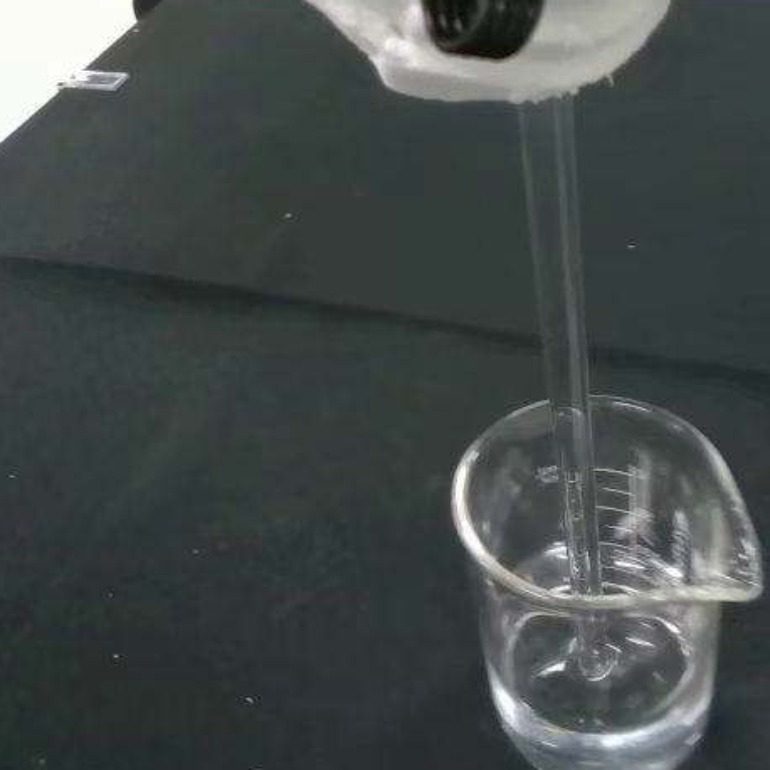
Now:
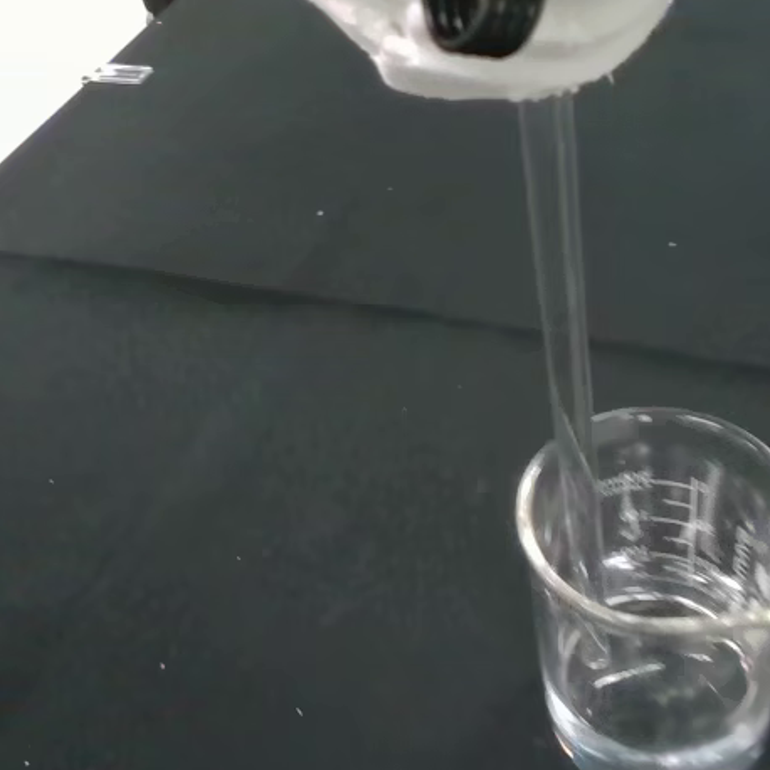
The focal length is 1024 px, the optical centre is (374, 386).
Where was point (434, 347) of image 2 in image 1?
[395, 346]
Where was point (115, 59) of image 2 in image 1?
[91, 66]
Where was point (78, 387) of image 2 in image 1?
[41, 385]
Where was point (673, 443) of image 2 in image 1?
[609, 429]
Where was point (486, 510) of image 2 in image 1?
[440, 504]
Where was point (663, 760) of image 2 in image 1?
[599, 741]
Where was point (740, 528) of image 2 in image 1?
[677, 515]
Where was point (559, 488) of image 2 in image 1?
[499, 477]
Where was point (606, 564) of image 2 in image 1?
[550, 552]
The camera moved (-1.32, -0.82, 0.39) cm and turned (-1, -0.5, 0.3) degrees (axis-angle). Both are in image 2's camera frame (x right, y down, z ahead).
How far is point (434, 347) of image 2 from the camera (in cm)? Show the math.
Same point in image 1: (395, 346)
Lens distortion: small
Without the rotation = (395, 346) rotated by (1, 0.5, -0.3) degrees = (404, 328)
Disparity in x = 404 - 434 = -30 px
Pixels from centre = 404 - 374 = 30 px
Depth = (focal length * move right - pixels from centre * move ahead) / disparity = (1024 * (-1.32) - 30 * 0.39) / (-30) = (-1351.68 - 11.7) / (-30) = -1363.38 / (-30) = 45.4 cm
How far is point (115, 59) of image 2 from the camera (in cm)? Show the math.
Same point in image 1: (91, 66)
Lens distortion: small
Without the rotation = (91, 66) rotated by (1, 0.5, -0.3) degrees = (97, 49)
Disparity in x = 97 - 115 = -18 px
Pixels from centre = 97 - 374 = -277 px
Depth = (focal length * move right - pixels from centre * move ahead) / disparity = (1024 * (-1.32) - (-277) * 0.39) / (-18) = (-1351.68 - (-108.03)) / (-18) = -1243.65 / (-18) = 69.1 cm
